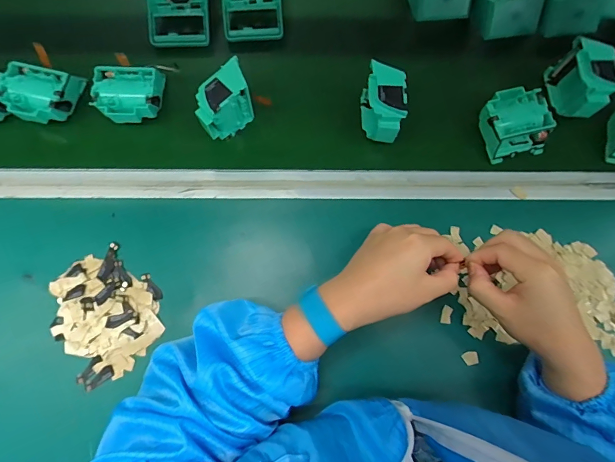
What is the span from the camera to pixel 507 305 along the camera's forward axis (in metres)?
0.351

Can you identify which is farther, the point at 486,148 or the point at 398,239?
the point at 486,148

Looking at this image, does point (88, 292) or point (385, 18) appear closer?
point (88, 292)

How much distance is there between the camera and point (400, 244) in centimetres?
34.5

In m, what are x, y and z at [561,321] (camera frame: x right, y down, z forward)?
(0.227, 0.081, 0.342)

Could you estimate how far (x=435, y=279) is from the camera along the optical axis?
0.354 m

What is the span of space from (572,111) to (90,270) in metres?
0.618

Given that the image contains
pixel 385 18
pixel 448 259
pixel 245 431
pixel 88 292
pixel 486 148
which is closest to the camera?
pixel 245 431

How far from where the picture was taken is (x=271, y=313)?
14.64 inches

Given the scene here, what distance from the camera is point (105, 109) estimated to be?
469 millimetres

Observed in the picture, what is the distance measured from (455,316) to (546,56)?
14.14 inches

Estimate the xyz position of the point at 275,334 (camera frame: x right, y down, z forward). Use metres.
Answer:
(-0.029, 0.092, 0.339)

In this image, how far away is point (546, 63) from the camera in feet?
1.622

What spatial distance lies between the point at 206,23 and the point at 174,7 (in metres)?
0.050

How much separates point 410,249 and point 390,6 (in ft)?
1.266

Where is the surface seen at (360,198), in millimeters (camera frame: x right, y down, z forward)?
(67, -42, 487)

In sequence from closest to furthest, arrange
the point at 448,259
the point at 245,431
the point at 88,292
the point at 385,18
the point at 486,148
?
the point at 245,431, the point at 448,259, the point at 88,292, the point at 486,148, the point at 385,18

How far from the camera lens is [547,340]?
1.139 ft

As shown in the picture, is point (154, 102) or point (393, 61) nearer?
point (154, 102)

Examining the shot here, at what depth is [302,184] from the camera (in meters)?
0.488

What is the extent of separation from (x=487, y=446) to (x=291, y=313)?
17.9 cm

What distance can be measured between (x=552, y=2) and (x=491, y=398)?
48.3 cm

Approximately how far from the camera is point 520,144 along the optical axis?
0.479m
